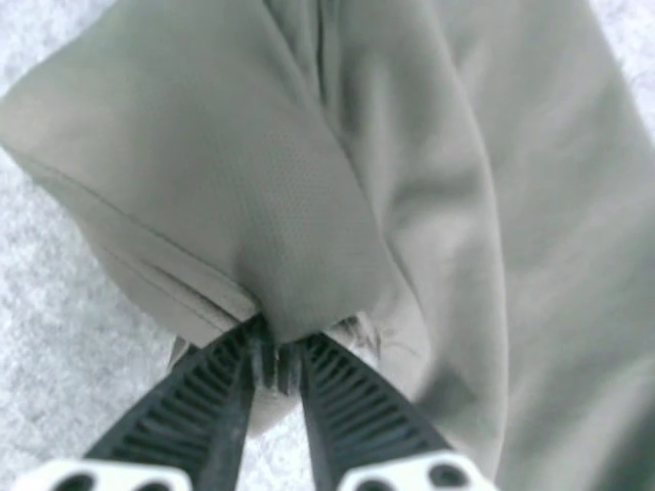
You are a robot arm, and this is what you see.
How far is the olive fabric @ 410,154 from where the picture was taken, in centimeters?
15.6 centimeters, roughly.
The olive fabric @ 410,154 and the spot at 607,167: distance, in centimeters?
Straight line: 7.0 centimeters.
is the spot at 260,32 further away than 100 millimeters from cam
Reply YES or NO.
YES.
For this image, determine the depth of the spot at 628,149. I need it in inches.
Depth: 6.4 inches.
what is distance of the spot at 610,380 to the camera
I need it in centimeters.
I'd say 16.4 centimeters.
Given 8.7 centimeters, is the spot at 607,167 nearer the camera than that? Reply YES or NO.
NO.
